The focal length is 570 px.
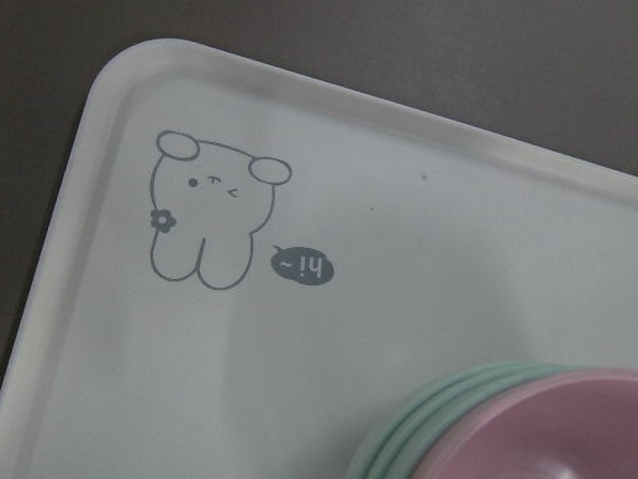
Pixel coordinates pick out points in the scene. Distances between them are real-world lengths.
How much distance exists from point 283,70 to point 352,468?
17.1cm

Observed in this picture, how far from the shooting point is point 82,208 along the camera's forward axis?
0.23 m

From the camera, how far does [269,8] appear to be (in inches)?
10.42

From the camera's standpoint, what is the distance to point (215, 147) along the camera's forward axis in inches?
9.84

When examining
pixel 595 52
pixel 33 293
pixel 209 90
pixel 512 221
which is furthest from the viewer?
pixel 595 52

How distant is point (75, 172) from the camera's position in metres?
0.23

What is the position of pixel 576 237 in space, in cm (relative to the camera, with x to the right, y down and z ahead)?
(12.7, -0.1, 28.6)

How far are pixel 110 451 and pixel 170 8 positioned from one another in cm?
19.0

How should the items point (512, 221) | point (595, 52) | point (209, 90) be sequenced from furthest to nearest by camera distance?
point (595, 52) > point (512, 221) > point (209, 90)

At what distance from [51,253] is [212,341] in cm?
7.3

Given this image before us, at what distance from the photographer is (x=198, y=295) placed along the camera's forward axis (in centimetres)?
24.0

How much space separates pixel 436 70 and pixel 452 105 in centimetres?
1.8

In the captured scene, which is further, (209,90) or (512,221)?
(512,221)

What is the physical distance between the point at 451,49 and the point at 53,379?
0.763 ft

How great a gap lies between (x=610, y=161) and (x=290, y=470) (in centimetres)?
21.9

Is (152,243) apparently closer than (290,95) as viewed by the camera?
Yes

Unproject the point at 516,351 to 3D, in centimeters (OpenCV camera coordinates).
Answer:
(9.2, 5.2, 27.1)

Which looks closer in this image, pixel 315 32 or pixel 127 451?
pixel 127 451

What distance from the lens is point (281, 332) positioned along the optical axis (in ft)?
0.81

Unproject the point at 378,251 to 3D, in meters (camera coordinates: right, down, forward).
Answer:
(0.027, 0.005, 0.261)

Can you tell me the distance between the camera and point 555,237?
0.28m

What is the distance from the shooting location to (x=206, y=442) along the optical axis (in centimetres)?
23.4

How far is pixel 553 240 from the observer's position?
0.28 metres
